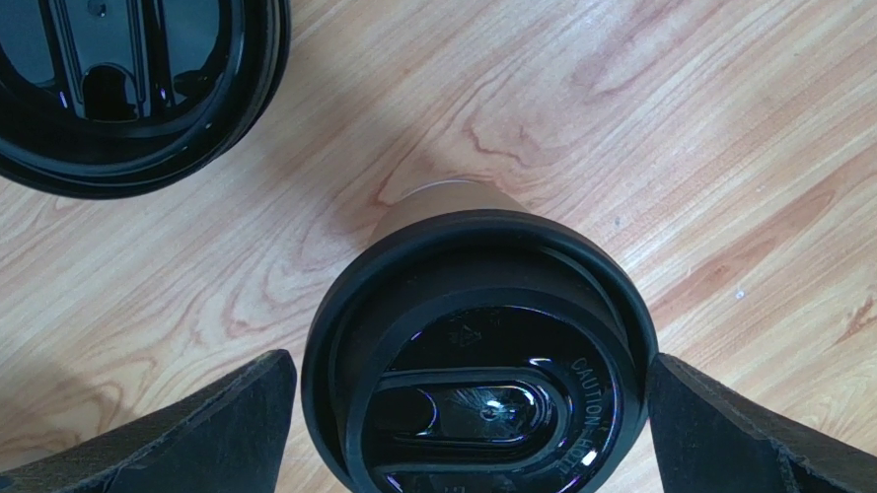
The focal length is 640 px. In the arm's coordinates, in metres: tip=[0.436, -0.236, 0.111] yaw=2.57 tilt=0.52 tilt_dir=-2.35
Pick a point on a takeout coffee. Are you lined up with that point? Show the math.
Takeout coffee: pixel (478, 373)
Spot straight below the gripper: (470, 370)
Error right in the image ≈ 0.001 m
Error up in the image ≈ 0.003 m
Image right, in the arm's axes = (cos(yaw), sin(yaw)) = (cos(2.57), sin(2.57)) = (-0.841, 0.541)
Image up, in the arm's axes = (-sin(yaw), cos(yaw)) = (-0.541, -0.841)
Move = error right × image right + error up × image up = 0.001 × (-0.841, 0.541) + 0.003 × (-0.541, -0.841) = (-0.002, -0.002) m
New position = tip + move = (0.436, -0.236) + (-0.002, -0.002) = (0.434, -0.238) m
Length of the move = √((-0.002)² + (-0.002)²) = 0.003 m
Lined up (within 0.02 m)? 0.003 < 0.02, so yes
